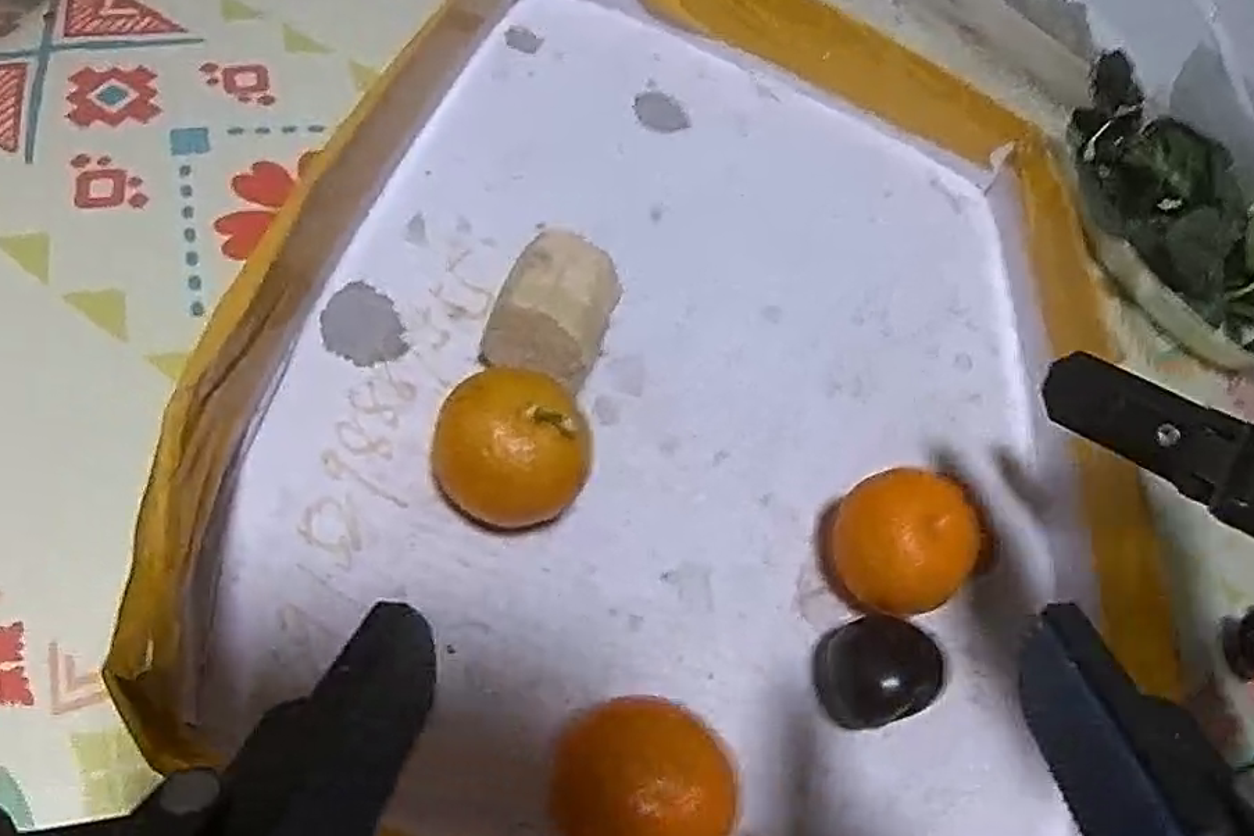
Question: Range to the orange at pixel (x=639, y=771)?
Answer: 13.4 cm, roughly.

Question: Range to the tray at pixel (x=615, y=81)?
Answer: 29.5 cm, roughly.

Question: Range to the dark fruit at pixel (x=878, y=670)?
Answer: 17.6 cm, roughly.

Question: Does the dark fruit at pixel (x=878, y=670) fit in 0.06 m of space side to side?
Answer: Yes.

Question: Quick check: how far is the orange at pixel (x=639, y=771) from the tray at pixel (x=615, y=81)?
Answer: 23.9 cm or so.

